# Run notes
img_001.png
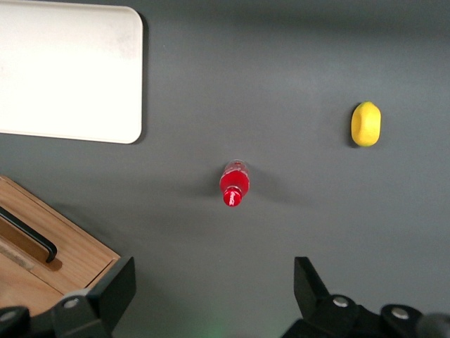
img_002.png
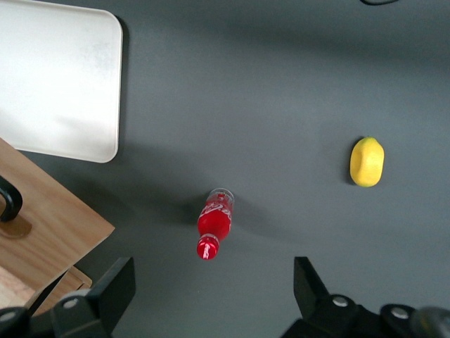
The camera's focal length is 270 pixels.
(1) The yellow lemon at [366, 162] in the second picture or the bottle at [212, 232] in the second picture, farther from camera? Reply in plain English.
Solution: The more distant is the yellow lemon.
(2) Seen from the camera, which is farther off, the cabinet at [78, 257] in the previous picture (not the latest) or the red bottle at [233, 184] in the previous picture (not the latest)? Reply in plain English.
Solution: The cabinet is more distant.
